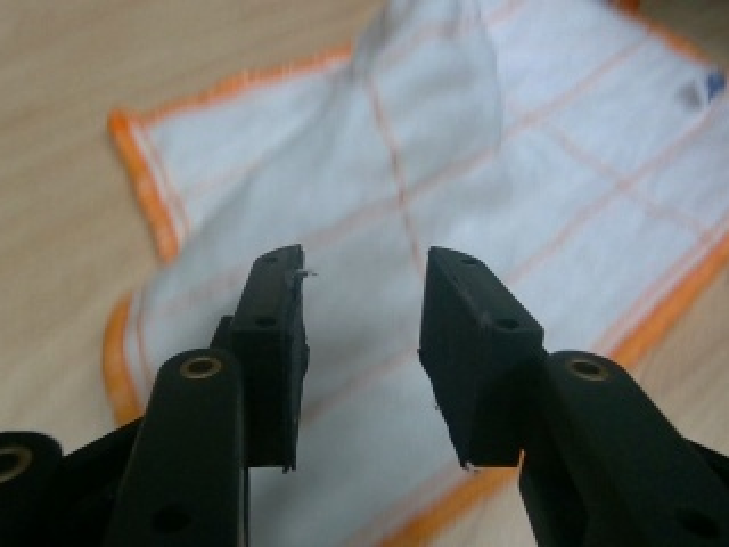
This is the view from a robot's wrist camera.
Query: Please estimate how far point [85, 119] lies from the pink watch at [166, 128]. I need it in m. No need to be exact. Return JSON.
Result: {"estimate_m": null}
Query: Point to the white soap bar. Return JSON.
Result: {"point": null}
Query: Find the depth of the cloth at [568, 149]. I need it in m. No need to be exact. Return JSON.
Result: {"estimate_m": 0.20}
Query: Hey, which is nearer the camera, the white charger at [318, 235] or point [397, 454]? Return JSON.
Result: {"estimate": null}
